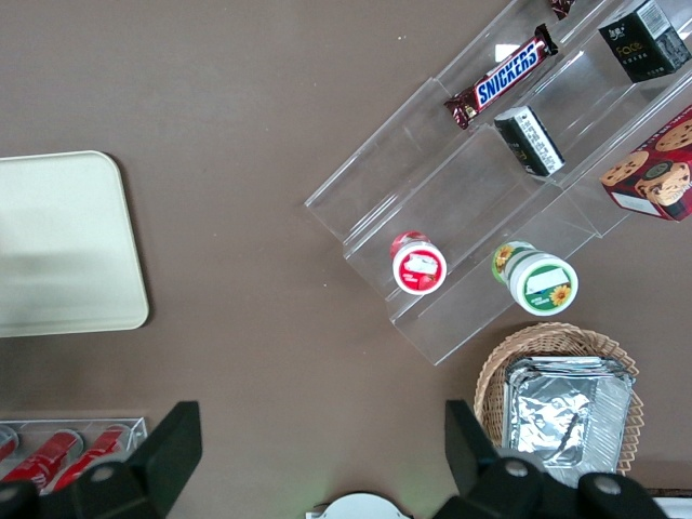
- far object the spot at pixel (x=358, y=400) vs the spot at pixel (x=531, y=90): the spot at pixel (x=358, y=400)
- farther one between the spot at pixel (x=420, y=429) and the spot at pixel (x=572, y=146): the spot at pixel (x=420, y=429)
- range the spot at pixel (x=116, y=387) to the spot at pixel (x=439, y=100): 65cm
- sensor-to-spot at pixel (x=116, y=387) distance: 68cm
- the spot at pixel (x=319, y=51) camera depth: 54cm
